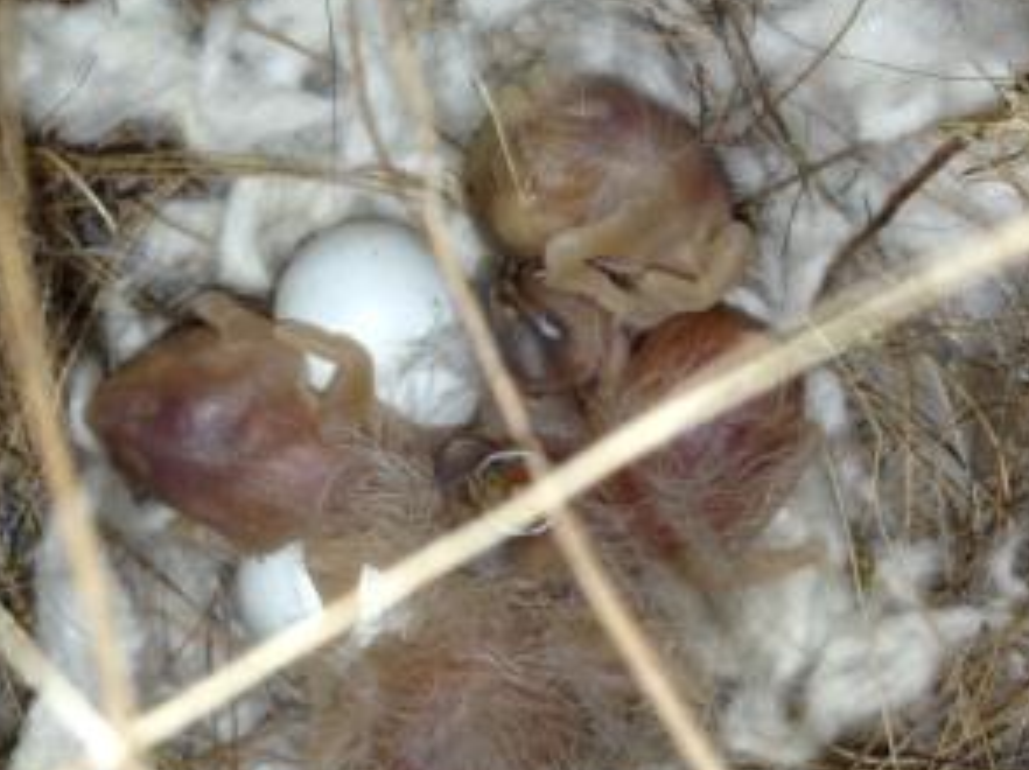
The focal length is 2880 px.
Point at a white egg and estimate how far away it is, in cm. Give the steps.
Location: (383, 316)
Opposite edges: (313, 239), (474, 411)
Size in the image = sqrt((474 - 313)^2 + (411 - 239)^2) = 236 px
Real size ≈ 1.4 cm
Depth = focal length * real size / size in the image = 2880 * 1.4 / 236 = 17.1 cm
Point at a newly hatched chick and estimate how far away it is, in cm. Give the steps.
Location: (628, 386)
Opposite edges: (491, 306), (778, 502)
Size in the image = sqrt((778 - 491)^2 + (502 - 306)^2) = 348 px
Real size ≈ 2.1 cm
Depth = focal length * real size / size in the image = 2880 * 2.1 / 348 = 17.4 cm
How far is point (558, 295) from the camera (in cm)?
17.5
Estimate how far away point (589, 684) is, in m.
0.17
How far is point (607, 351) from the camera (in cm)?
17.5
